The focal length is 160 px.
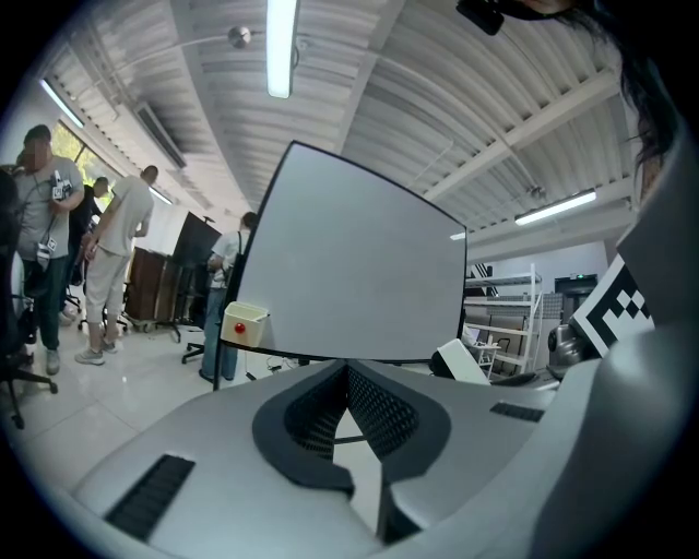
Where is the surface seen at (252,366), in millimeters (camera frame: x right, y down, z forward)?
(-1454, 1325, 2104)

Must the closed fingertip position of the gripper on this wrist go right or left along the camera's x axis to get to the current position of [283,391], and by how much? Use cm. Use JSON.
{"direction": "left", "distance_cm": 3.9}

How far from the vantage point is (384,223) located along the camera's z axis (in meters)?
0.72

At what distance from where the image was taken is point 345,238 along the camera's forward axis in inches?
25.30

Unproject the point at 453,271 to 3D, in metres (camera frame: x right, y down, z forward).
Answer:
(0.634, -0.044, 0.904)

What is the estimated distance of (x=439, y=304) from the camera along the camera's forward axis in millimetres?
841

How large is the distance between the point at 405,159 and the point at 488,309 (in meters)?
3.87

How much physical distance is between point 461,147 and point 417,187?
0.95m

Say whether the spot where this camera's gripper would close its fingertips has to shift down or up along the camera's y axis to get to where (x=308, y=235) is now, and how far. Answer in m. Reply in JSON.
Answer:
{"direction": "up", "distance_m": 0.214}

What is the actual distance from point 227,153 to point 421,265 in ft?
9.54

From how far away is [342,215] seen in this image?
0.64 metres

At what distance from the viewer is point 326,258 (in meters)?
0.61

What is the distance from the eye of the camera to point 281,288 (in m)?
0.55

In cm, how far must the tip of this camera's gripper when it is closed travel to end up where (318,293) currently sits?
49.7

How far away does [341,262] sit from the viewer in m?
0.63

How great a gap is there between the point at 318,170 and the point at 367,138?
5.327ft

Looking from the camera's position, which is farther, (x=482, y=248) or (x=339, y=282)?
(x=482, y=248)

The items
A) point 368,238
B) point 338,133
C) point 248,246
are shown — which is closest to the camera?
point 248,246

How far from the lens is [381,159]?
1928 mm

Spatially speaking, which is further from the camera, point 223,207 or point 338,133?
point 223,207

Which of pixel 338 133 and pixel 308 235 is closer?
pixel 308 235

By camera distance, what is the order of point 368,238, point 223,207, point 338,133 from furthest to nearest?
point 223,207 → point 338,133 → point 368,238

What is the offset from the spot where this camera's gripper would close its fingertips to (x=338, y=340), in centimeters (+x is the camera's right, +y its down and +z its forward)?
(-5.2, 18.4, 50.1)

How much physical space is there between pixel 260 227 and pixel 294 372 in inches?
22.67

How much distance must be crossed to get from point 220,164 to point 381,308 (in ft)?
10.92

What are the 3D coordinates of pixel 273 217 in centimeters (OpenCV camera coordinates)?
(-27.5, -22.1, 54.7)

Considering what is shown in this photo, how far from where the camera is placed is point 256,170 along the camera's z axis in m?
2.25
